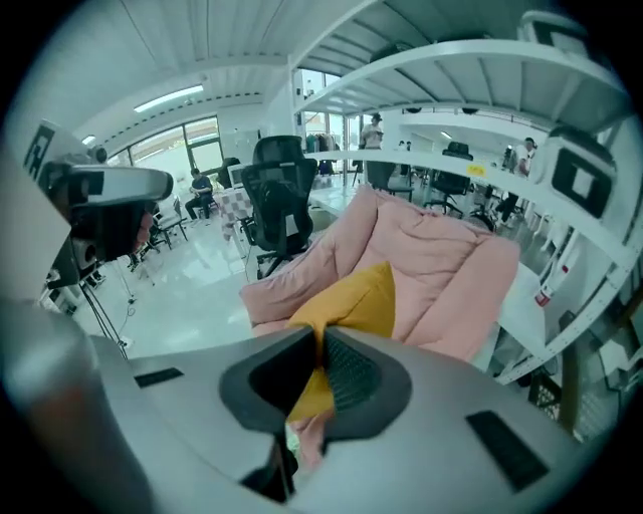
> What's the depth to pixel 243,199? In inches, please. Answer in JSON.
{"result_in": 53.8}
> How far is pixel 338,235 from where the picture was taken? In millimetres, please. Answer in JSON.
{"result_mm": 619}
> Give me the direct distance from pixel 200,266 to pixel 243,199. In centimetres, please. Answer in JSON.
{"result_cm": 118.2}
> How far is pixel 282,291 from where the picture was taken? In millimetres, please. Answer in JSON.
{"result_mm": 543}
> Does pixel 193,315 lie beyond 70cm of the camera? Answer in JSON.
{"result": true}
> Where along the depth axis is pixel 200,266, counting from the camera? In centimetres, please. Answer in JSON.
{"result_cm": 172.9}
